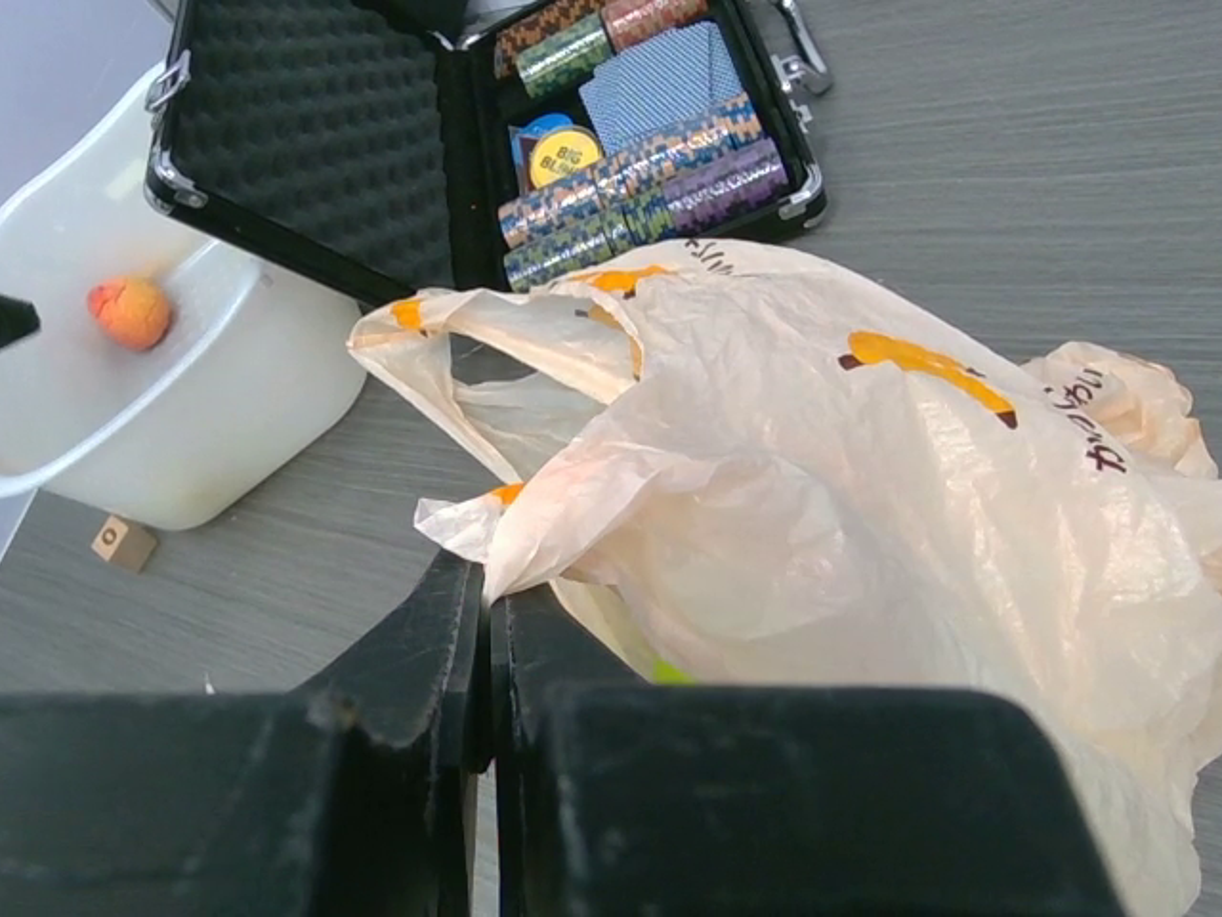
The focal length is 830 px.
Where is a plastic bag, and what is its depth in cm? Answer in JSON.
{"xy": [724, 543], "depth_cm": 13.8}
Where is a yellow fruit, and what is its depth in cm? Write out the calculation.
Pixel: (128, 304)
Edge pixels: (107, 333), (156, 284)
Apparent size = sqrt((156 - 107)^2 + (333 - 284)^2) = 69 px
Real size: about 6.0 cm
Depth = focal length * real size / apparent size = 830 * 6.0 / 69 = 72.2 cm
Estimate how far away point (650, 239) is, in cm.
48.9
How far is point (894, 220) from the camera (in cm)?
45.7
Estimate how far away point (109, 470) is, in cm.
51.8
